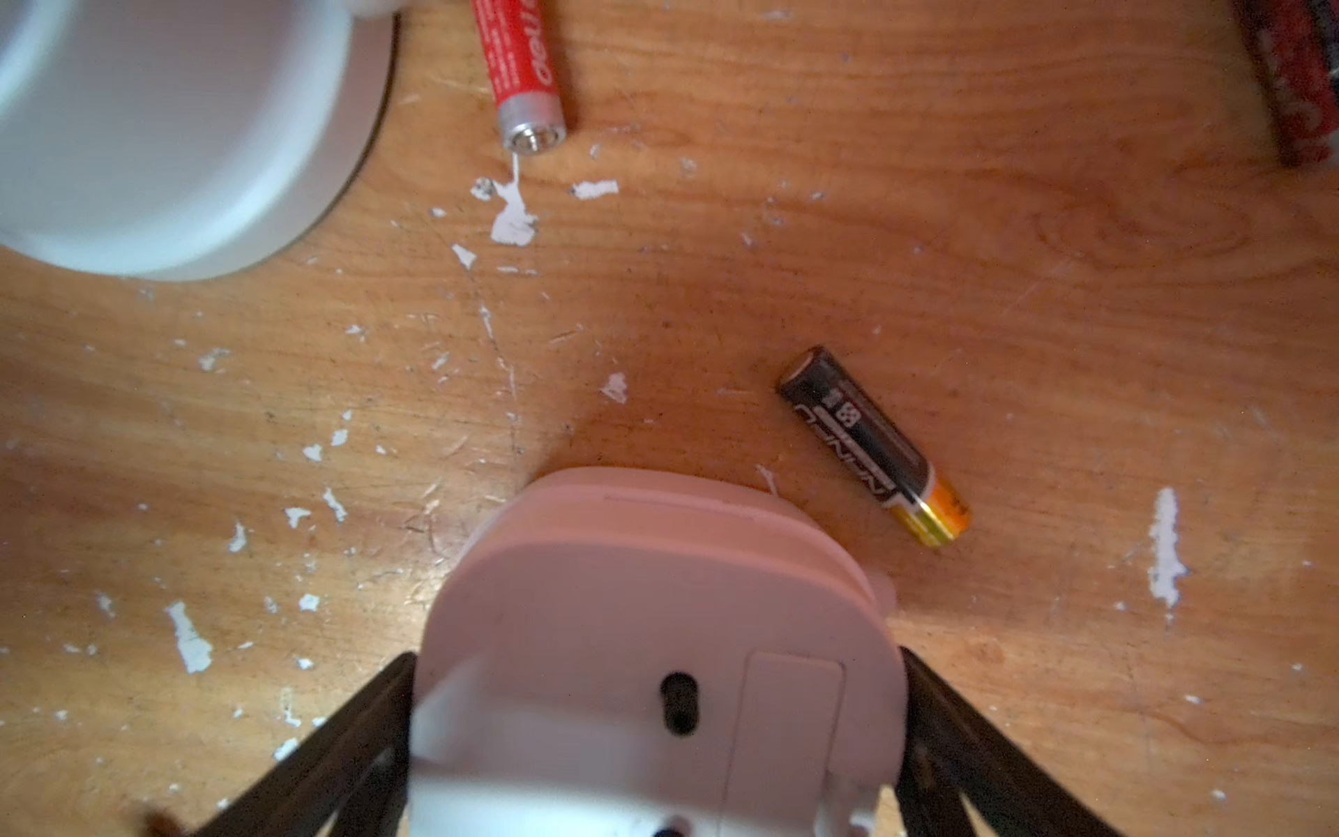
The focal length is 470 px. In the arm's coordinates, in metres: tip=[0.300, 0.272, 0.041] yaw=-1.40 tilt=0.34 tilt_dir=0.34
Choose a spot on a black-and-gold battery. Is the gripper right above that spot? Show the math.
Black-and-gold battery: pixel (844, 416)
Going straight down, the gripper lands at: (658, 676)
Error right in the picture ≈ 0.038 m
Error up in the picture ≈ 0.048 m
Picture right, in the arm's axes = (cos(yaw), sin(yaw)) = (cos(-1.40), sin(-1.40)) = (0.170, -0.985)
Picture up, in the arm's axes = (-sin(yaw), cos(yaw)) = (0.985, 0.170)
Move = error right × picture right + error up × picture up = 0.038 × (0.170, -0.985) + 0.048 × (0.985, 0.170) = (0.054, -0.029) m
New position = tip + move = (0.300, 0.272) + (0.054, -0.029) = (0.354, 0.243) m
Length of the move = √(0.054² + (-0.029)²) = 0.061 m
Lined up (within 0.02 m)? 0.061 ≥ 0.02, so no
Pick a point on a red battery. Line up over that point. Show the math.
Red battery: pixel (518, 56)
Going straight down, the gripper lands at: (658, 676)
Error right in the picture ≈ -0.030 m
Error up in the picture ≈ 0.115 m
Picture right, in the arm's axes = (cos(yaw), sin(yaw)) = (cos(-1.40), sin(-1.40)) = (0.170, -0.985)
Picture up, in the arm's axes = (-sin(yaw), cos(yaw)) = (0.985, 0.170)
Move = error right × picture right + error up × picture up = -0.030 × (0.170, -0.985) + 0.115 × (0.985, 0.170) = (0.108, 0.049) m
New position = tip + move = (0.300, 0.272) + (0.108, 0.049) = (0.408, 0.321) m
Length of the move = √(0.108² + 0.049²) = 0.119 m
Lined up to begin with (within 0.02 m)? 0.119 ≥ 0.02, so no
